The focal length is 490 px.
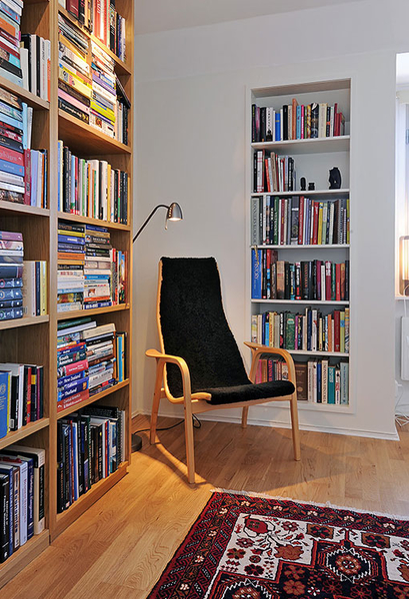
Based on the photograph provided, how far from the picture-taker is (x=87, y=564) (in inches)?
65.6

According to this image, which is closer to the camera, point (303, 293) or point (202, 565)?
point (202, 565)

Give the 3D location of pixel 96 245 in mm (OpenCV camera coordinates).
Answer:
(-472, -238, 2129)

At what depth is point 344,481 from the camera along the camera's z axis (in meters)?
2.31

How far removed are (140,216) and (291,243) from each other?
1.09 metres

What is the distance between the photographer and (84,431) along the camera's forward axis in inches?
79.4

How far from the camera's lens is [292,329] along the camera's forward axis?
3.14 m

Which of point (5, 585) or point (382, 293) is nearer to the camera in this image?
point (5, 585)

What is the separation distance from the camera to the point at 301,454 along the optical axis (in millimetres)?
2664

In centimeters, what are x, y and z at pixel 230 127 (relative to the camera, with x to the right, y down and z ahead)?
(17, -114, 320)

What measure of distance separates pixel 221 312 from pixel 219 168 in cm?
98

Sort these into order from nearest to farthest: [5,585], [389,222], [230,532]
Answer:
[5,585] < [230,532] < [389,222]

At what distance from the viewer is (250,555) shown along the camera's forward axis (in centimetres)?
171

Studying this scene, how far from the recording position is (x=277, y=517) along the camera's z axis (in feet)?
6.43

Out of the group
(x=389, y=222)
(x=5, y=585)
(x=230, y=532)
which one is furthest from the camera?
(x=389, y=222)

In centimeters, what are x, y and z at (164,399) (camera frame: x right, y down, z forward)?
(-28, 70, 340)

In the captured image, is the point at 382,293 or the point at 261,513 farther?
the point at 382,293

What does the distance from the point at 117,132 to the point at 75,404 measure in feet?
4.10

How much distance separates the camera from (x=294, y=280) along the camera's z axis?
3.13m

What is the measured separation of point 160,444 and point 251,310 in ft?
3.39

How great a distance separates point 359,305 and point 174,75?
1980 millimetres

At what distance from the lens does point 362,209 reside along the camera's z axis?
2.97 m

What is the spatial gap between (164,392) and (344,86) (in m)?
2.23
